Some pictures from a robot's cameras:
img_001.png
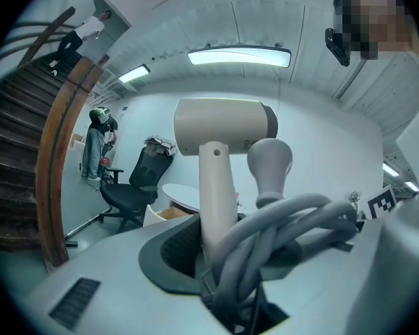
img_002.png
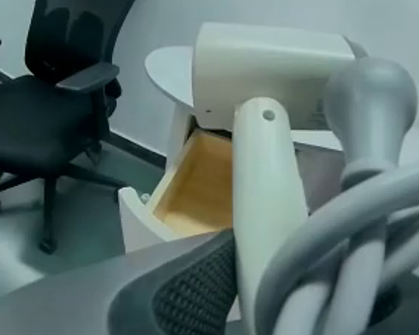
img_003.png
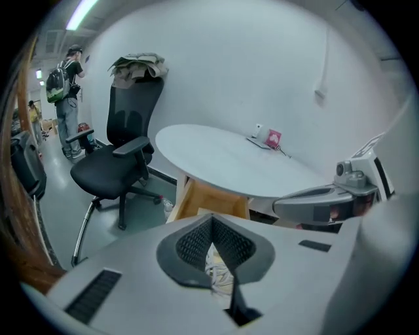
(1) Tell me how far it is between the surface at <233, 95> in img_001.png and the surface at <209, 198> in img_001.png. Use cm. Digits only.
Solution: 165.0
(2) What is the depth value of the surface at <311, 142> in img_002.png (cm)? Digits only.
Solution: 31.3
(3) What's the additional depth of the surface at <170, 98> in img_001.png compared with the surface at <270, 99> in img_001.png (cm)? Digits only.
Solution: 61.4
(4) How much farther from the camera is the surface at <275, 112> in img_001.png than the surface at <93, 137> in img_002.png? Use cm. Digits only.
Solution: 35.1
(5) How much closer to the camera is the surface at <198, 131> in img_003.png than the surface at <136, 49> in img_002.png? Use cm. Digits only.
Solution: 50.9
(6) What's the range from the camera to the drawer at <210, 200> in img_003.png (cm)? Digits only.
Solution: 39.2
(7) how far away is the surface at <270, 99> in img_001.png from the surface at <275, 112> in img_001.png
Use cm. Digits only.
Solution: 23.0
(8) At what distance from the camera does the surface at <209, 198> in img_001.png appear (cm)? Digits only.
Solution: 9.2
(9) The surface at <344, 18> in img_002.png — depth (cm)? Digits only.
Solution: 57.9
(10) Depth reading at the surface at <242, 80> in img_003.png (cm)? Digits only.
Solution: 50.4
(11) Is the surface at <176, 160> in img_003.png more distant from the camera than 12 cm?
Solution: Yes.
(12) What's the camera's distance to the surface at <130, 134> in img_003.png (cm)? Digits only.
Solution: 61.9
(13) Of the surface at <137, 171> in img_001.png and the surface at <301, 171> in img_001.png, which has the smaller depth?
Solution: surface at <301, 171> in img_001.png
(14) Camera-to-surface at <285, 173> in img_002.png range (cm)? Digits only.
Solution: 10.4
